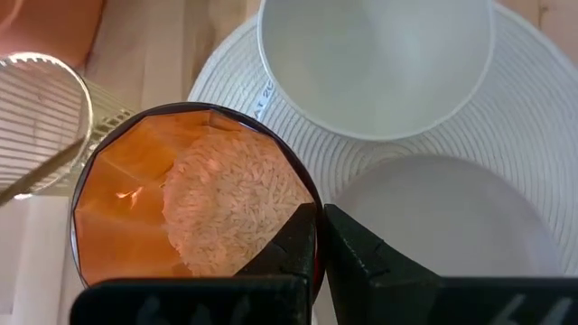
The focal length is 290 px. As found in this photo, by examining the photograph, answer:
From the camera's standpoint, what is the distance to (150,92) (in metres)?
0.261

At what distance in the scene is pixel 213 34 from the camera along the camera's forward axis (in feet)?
0.870

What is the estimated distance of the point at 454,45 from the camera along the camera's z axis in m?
0.206

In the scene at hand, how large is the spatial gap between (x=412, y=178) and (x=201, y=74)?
200 mm

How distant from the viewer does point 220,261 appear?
11.3 centimetres

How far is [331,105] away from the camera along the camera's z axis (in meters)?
0.250

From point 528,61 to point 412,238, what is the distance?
0.595 ft

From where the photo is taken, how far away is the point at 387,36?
25.3 cm

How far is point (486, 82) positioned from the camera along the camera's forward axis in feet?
0.805

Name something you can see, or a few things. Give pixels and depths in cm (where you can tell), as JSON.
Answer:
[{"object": "wire rack", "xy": [41, 122]}, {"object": "cup", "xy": [195, 203], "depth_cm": 11.6}]

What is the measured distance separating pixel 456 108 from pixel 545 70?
143mm

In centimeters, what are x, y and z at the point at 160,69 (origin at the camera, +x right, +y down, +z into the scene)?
(-11.9, -8.7, 26.3)

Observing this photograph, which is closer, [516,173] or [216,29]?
[516,173]

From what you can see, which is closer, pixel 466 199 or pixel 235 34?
pixel 466 199

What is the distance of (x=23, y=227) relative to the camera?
9.91 inches

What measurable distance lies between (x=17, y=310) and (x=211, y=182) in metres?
0.261

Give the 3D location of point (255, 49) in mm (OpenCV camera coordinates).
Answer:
(-32, -103, 258)
